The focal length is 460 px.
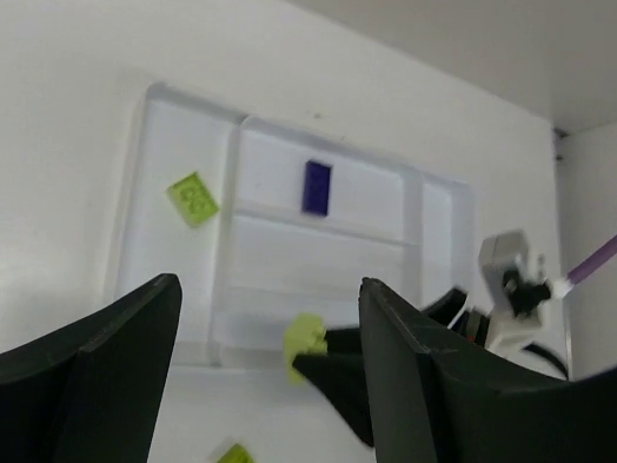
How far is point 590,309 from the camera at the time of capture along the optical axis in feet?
2.779

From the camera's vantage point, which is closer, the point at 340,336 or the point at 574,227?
the point at 340,336

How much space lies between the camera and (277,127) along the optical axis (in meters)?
0.530

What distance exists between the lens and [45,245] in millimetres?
398

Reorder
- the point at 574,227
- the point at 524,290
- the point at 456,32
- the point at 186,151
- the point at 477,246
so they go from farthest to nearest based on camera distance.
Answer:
the point at 574,227 > the point at 477,246 > the point at 456,32 > the point at 186,151 > the point at 524,290

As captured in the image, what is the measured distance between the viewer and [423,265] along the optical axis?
64.5cm

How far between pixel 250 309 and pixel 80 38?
322 mm

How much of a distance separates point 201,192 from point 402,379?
0.408 m

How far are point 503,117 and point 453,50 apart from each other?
18.9 cm

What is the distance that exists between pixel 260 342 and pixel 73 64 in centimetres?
33.7

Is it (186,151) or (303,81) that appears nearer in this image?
(186,151)

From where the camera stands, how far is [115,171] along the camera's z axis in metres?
0.440

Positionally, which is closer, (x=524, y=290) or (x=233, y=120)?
(x=524, y=290)

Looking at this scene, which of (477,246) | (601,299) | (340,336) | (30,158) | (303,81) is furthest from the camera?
(601,299)

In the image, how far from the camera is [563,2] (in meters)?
0.571

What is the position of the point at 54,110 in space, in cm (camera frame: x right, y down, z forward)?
(-23.8, -11.4, 41.8)

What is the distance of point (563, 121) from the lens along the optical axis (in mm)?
881

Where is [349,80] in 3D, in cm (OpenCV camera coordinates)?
(5.4, -20.1, 62.1)

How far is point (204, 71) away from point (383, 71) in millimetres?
273

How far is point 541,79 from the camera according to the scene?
2.436ft

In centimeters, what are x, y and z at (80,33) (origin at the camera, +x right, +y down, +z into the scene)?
(-22.4, -19.5, 44.0)

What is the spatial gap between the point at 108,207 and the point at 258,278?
0.171 m

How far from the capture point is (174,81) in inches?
19.14
